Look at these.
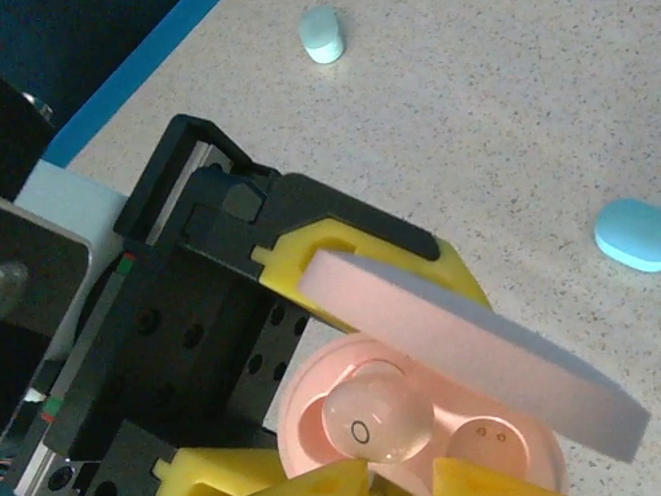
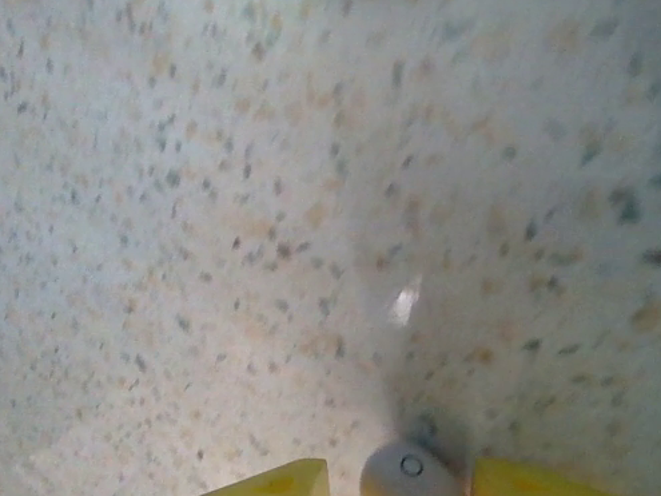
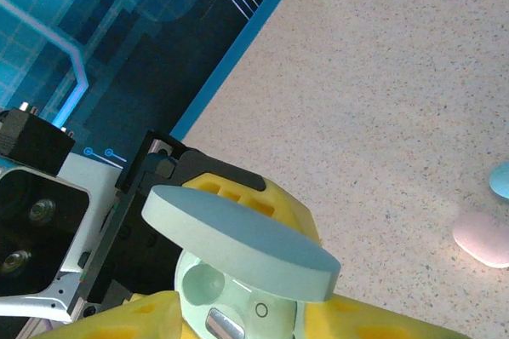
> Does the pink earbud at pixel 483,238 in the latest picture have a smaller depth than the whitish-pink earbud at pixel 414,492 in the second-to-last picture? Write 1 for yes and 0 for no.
0
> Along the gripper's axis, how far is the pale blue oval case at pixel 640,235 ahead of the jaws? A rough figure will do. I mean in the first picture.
approximately 26 cm
